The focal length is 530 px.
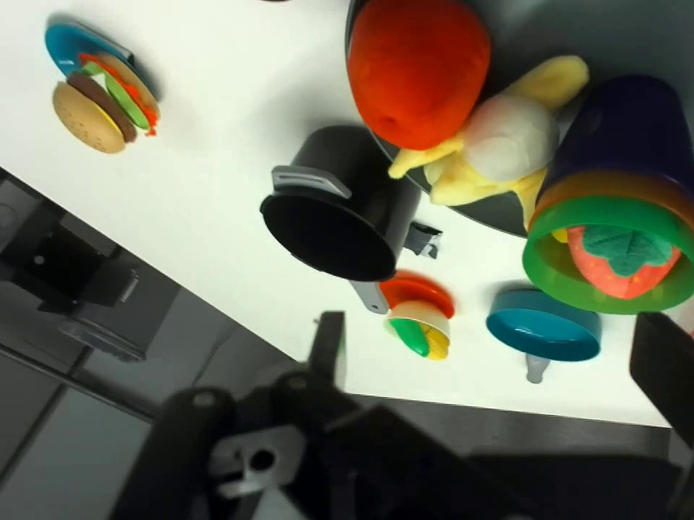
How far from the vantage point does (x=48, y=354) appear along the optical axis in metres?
2.38

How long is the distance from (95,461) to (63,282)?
37.26 inches

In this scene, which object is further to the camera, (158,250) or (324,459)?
(158,250)

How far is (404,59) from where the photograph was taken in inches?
9.93

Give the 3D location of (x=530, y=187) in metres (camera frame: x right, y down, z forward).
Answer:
(0.106, -0.042, 0.299)

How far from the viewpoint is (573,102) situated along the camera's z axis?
310mm

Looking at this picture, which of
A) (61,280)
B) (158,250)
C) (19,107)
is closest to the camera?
(19,107)

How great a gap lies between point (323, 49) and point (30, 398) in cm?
255.8

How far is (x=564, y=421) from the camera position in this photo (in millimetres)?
1164

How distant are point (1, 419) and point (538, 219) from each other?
2.69 meters

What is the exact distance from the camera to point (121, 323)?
2.31 m

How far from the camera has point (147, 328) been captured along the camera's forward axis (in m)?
2.40

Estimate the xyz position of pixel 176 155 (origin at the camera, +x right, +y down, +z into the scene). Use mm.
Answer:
(-182, -112, 582)

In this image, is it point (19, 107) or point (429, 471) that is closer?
point (429, 471)

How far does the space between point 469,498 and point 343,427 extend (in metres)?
0.03

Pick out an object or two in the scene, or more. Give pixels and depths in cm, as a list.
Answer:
- small red plate (418, 285): 58.2 cm
- burger toy (89, 119): 44.6 cm

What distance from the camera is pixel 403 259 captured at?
1.848 ft

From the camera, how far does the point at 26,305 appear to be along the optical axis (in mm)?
2317
